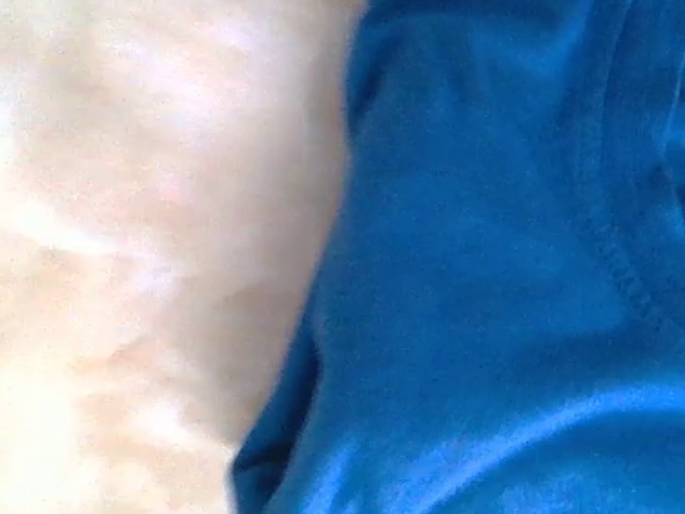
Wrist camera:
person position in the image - person not found
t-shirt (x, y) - <580, 290>
